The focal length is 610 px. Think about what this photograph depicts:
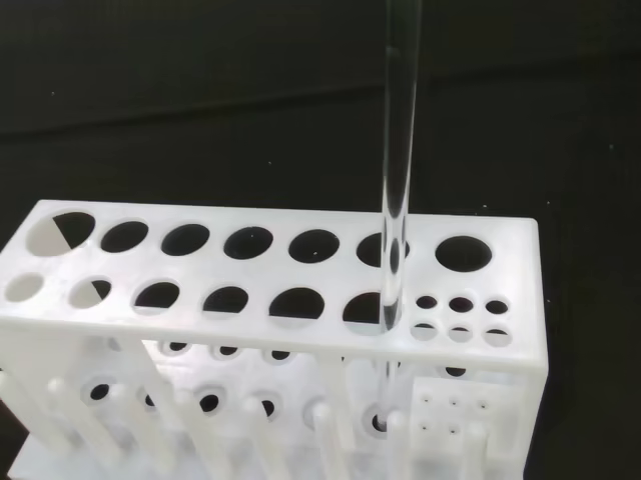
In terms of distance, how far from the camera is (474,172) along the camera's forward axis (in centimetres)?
40.8

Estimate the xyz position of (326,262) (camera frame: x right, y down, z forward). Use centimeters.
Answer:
(0.1, 0.9, 24.2)

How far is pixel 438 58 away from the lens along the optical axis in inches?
20.15

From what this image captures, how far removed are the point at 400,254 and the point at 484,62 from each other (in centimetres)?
31.9

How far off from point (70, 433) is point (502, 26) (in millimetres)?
461

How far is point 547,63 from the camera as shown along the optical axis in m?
0.487

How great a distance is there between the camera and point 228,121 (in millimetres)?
482

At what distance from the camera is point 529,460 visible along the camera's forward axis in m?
0.271

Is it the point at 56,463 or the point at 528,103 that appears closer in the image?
the point at 56,463

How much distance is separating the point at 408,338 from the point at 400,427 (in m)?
0.032

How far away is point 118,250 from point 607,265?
0.257m

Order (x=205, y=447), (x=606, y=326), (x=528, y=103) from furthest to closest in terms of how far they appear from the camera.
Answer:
1. (x=528, y=103)
2. (x=606, y=326)
3. (x=205, y=447)

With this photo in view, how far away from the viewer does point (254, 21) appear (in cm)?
59.6

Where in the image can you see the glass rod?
[398,151]

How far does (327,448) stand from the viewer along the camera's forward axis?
0.232 meters

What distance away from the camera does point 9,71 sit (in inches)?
22.90

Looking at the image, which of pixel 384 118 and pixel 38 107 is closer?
pixel 384 118

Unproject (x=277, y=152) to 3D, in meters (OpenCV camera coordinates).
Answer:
(-0.033, -0.065, 0.447)
